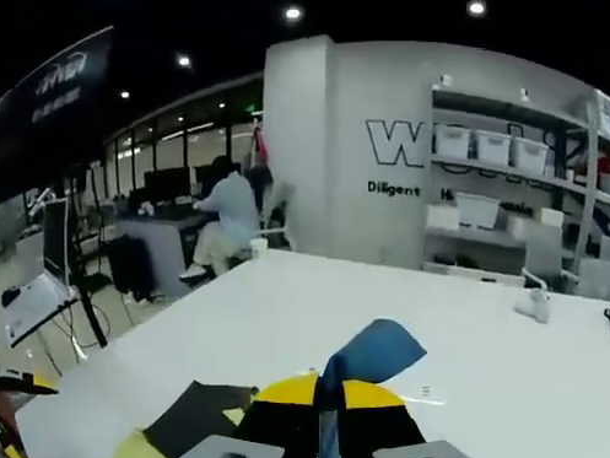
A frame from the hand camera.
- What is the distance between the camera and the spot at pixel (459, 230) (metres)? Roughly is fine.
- 1.71 metres.
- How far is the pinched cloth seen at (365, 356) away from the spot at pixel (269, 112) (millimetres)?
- Roughly 2776 millimetres in a straight line.
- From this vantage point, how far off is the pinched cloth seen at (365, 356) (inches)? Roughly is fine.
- Estimated at 5 inches.
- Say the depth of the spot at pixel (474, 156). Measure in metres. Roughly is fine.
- 1.68 metres or so.
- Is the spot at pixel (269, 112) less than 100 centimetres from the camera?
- No
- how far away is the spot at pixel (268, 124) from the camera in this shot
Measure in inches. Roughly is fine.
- The camera is 101 inches from the spot at pixel (268, 124).
